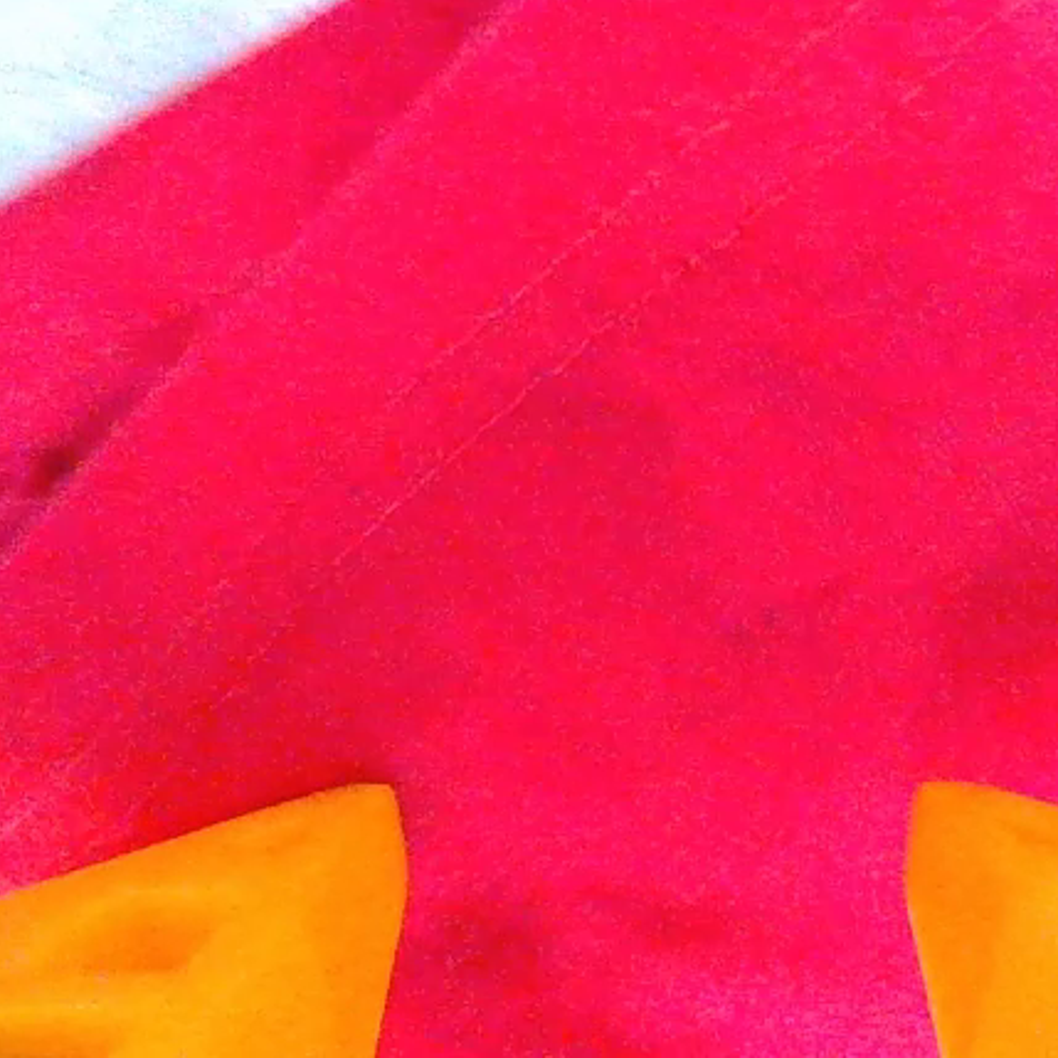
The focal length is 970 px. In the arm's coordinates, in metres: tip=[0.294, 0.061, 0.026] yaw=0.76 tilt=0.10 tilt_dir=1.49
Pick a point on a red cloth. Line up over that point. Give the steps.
Red cloth: pixel (657, 398)
Going straight down, the gripper lands at: (651, 802)
Offset right in the image ≈ 0.001 m
Offset up in the image ≈ 0.042 m
Image right, in the arm's axes = (cos(yaw), sin(yaw)) = (cos(0.76), sin(0.76)) = (0.725, 0.689)
Image up, in the arm's axes = (-sin(yaw), cos(yaw)) = (-0.689, 0.725)
Move = offset right × image right + offset up × image up = 0.001 × (0.725, 0.689) + 0.042 × (-0.689, 0.725) = (-0.028, 0.031) m
New position = tip + move = (0.294, 0.061) + (-0.028, 0.031) = (0.266, 0.092) m
Distance to move = √((-0.028)² + 0.031²) = 0.042 m
Lined up already (within 0.02 m)? 0.042 ≥ 0.02, so no
